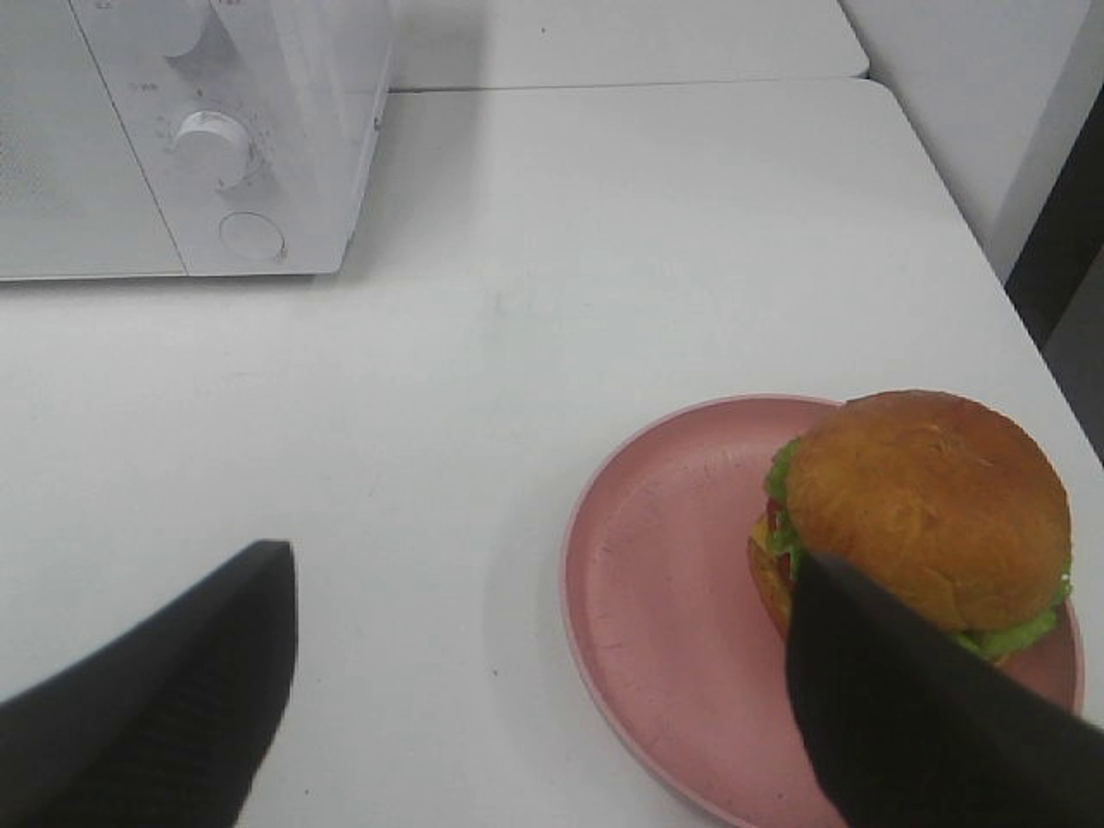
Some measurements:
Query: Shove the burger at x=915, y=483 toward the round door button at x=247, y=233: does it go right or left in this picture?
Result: left
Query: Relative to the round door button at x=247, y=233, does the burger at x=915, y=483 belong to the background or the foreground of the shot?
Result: the foreground
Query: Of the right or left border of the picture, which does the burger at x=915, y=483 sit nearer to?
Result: right
